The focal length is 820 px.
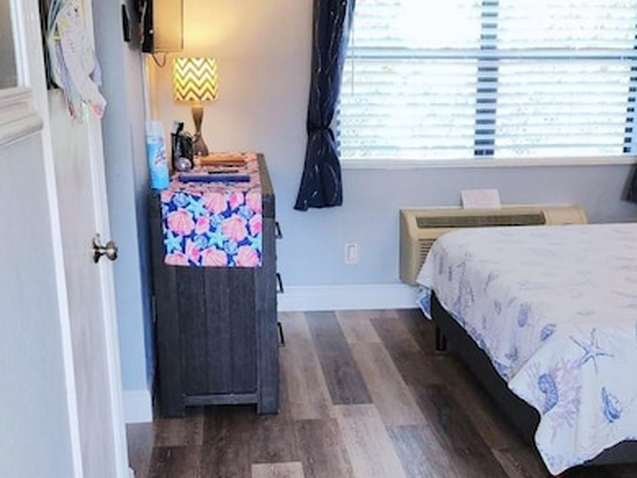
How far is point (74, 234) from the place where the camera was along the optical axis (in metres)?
1.99

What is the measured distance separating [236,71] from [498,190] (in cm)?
162

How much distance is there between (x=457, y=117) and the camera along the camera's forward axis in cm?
465

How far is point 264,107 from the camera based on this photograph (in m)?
4.48

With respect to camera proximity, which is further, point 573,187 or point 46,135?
point 573,187

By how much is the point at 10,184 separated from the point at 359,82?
331 cm

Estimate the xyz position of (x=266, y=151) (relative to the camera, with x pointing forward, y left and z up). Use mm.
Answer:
(4536, 283, 477)

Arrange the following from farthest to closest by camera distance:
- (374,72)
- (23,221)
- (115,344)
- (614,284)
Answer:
1. (374,72)
2. (614,284)
3. (115,344)
4. (23,221)

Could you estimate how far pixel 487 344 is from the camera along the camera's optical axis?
3104mm

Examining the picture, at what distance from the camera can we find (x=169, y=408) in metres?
3.34

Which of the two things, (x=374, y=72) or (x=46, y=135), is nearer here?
(x=46, y=135)

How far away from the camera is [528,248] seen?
3522 millimetres

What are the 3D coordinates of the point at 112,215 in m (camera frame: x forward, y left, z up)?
(3.10, 0.76, 0.09)

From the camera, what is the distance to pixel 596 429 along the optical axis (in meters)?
2.46

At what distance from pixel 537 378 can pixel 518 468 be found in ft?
1.78

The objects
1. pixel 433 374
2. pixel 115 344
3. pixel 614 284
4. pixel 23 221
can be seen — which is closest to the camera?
pixel 23 221

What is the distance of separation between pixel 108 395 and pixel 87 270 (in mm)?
449

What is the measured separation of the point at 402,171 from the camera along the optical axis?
465cm

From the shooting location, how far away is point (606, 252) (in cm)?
342

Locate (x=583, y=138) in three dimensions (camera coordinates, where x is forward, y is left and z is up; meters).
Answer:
(4.73, -1.55, 0.59)

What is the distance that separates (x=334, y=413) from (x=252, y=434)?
1.22 feet

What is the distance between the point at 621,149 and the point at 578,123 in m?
0.32
